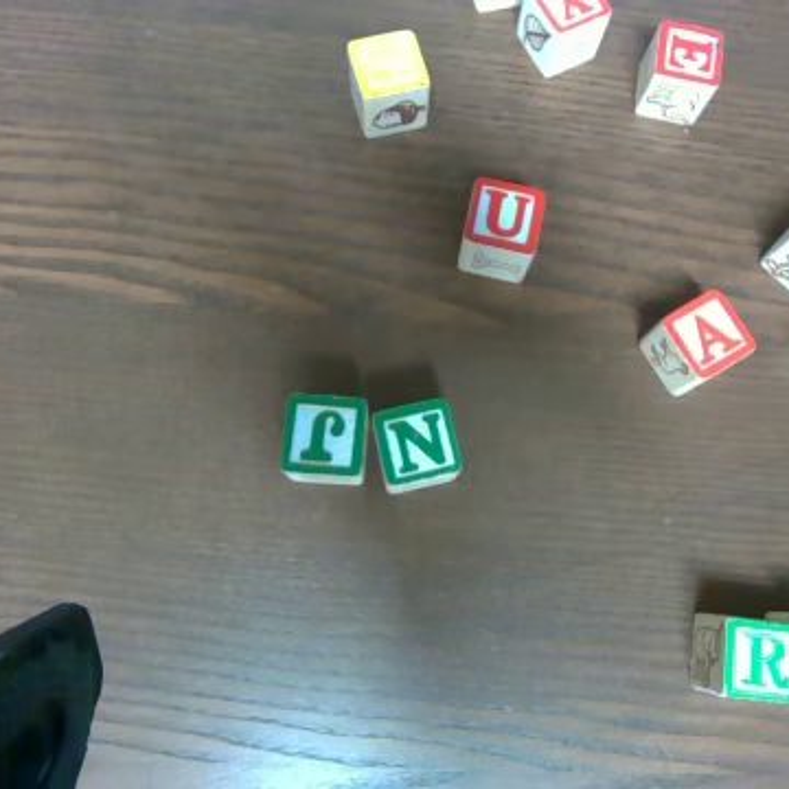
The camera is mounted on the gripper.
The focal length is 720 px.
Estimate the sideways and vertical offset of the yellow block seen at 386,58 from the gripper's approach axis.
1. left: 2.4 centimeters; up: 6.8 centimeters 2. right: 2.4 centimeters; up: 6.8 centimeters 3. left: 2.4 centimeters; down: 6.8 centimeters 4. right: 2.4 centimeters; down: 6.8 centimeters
1
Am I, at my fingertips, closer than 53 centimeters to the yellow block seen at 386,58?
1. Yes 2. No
1
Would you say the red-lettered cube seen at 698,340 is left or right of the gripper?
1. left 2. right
2
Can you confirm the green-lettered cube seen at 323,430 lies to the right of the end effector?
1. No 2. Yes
1
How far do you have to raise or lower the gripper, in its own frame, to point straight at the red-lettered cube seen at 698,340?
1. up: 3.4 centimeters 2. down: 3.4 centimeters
2
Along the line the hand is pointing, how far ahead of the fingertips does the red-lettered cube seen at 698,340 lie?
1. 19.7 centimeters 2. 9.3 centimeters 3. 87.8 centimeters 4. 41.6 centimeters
1
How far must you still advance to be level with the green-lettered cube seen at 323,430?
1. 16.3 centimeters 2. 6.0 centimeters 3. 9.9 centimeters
1
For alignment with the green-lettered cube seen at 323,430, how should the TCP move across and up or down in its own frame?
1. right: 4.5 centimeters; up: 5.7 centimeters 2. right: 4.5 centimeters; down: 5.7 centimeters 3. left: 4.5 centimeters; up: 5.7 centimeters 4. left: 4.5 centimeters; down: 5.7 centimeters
4
